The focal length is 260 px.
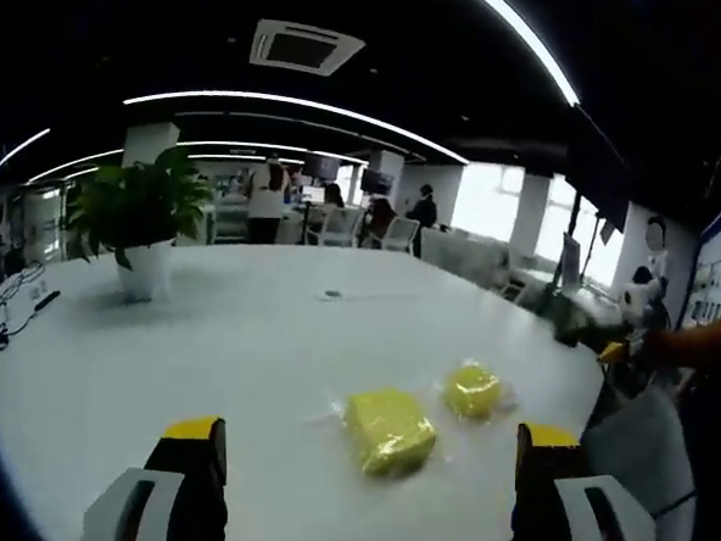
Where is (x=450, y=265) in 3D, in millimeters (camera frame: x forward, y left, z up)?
(1299, -467, 35)

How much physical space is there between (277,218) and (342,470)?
109.80 inches

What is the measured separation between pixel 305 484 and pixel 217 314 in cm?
36.0

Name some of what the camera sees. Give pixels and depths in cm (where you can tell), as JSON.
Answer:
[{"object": "rounder block", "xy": [471, 390], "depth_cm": 29.2}, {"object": "square block", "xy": [390, 430], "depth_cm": 21.2}, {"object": "potted plant", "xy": [140, 223]}]

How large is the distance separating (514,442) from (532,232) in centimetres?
489.4

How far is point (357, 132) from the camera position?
16.798 ft

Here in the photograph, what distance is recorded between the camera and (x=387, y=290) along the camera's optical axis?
29.17 inches

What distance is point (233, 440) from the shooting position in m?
0.199

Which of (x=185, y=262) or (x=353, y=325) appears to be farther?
(x=185, y=262)

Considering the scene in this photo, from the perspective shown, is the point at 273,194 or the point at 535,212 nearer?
the point at 273,194

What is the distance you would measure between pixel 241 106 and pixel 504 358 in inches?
216.09

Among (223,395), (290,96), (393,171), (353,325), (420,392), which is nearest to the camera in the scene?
(223,395)

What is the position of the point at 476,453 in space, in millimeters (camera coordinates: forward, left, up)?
(225, -138, -214)

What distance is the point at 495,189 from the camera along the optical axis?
466.8 centimetres

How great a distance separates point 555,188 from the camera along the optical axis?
3.560 meters

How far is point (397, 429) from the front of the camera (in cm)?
21.4

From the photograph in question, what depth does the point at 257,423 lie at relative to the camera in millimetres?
231

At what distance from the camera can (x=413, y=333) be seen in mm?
512
